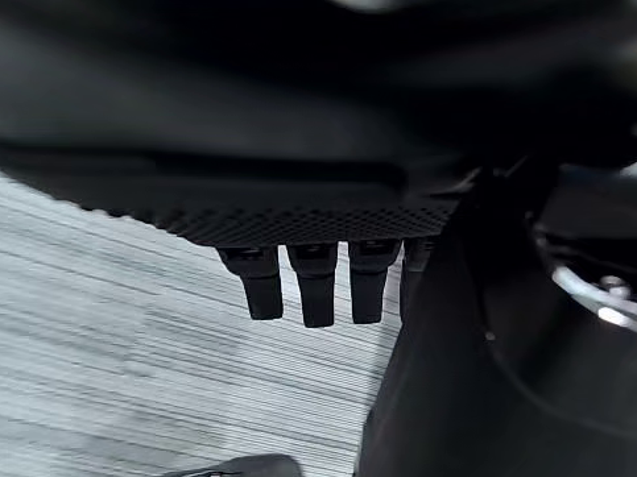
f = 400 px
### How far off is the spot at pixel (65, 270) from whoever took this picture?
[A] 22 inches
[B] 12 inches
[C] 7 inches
[A] 22 inches

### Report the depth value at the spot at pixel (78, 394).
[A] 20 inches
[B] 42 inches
[A] 20 inches

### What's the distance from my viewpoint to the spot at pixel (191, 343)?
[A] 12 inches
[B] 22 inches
[B] 22 inches

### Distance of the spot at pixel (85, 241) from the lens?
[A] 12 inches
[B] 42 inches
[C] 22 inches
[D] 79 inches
[C] 22 inches

